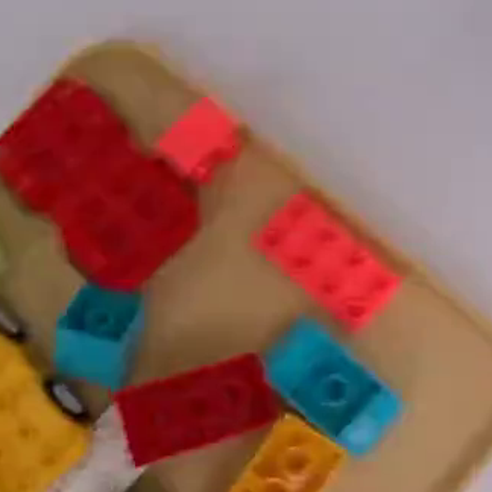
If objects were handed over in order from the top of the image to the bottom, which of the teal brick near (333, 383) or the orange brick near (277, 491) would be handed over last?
The orange brick.

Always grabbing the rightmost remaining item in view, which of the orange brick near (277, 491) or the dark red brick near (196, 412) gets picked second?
The dark red brick.

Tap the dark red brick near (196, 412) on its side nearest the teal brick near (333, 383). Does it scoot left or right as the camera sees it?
Left.

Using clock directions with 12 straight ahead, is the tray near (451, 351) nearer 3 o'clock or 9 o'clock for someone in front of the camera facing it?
9 o'clock.

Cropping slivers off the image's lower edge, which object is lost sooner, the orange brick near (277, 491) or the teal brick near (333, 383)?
The orange brick.

